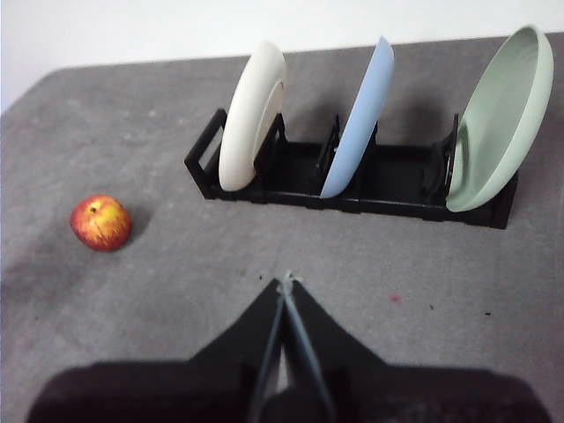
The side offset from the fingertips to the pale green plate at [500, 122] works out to 23.4 cm right.
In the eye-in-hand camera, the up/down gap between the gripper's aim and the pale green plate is 0.3 cm up.
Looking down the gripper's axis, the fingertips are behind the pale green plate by 33.1 cm.
